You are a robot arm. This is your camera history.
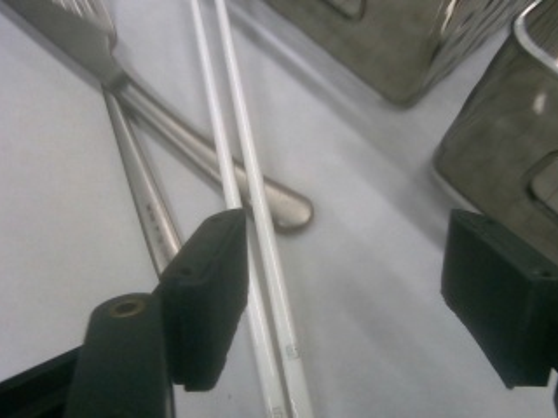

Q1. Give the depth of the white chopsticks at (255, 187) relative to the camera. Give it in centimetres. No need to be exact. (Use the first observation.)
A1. ~17 centimetres.

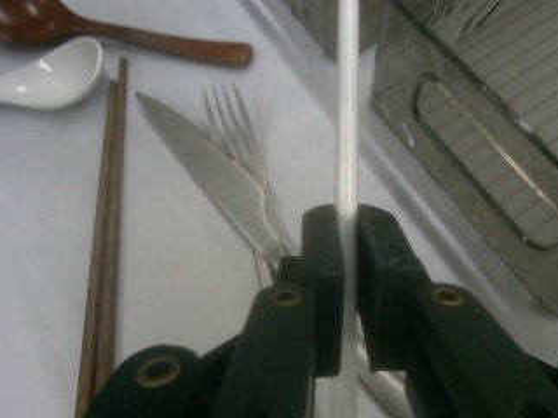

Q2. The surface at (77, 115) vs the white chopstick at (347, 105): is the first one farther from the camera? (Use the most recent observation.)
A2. Yes.

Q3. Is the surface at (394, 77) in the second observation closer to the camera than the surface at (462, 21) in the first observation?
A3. No.

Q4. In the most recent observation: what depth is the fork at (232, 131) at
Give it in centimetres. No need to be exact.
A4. ~22 centimetres.

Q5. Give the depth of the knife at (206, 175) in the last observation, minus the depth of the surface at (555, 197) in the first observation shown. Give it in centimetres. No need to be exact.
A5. 8 centimetres.

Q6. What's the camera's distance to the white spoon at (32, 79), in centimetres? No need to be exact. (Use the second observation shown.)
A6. ~24 centimetres.

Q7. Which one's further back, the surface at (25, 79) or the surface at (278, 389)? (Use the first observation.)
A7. The surface at (25, 79).

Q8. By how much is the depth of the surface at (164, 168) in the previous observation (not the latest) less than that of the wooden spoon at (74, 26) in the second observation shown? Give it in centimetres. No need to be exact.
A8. 6 centimetres.

